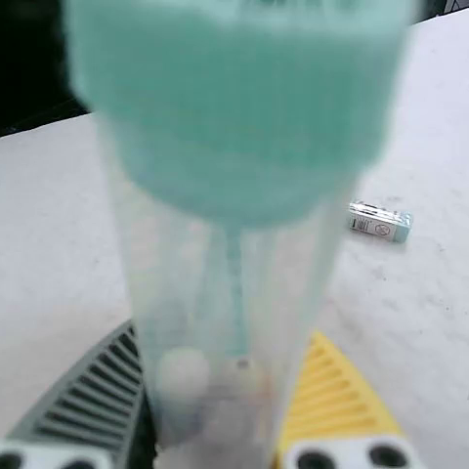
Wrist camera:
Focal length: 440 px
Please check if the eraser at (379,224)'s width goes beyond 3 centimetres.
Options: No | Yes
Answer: No
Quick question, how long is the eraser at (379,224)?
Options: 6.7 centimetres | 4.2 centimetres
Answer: 4.2 centimetres
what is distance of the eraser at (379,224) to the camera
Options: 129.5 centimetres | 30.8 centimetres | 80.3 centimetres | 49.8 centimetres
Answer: 30.8 centimetres
